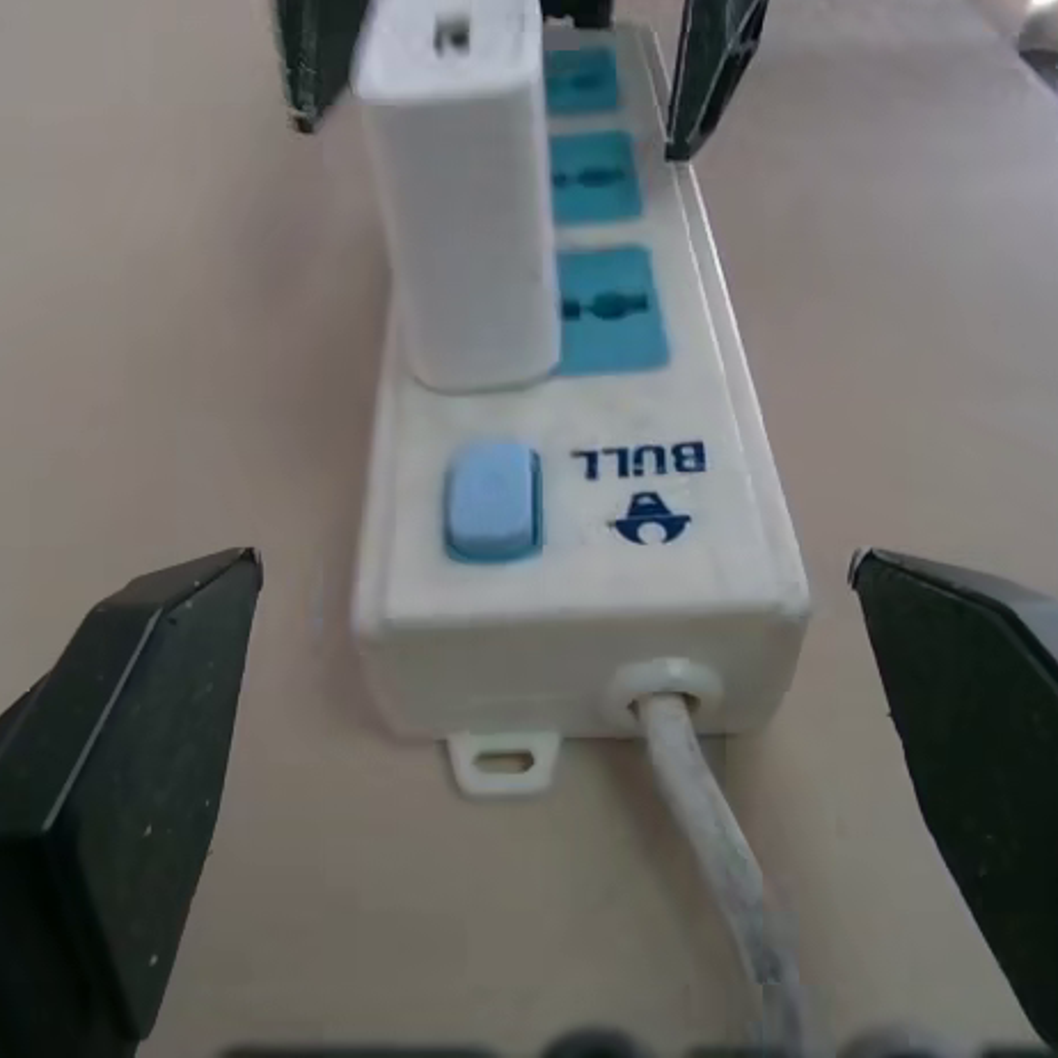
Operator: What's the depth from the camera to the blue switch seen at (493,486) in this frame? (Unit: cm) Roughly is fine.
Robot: Roughly 12 centimetres
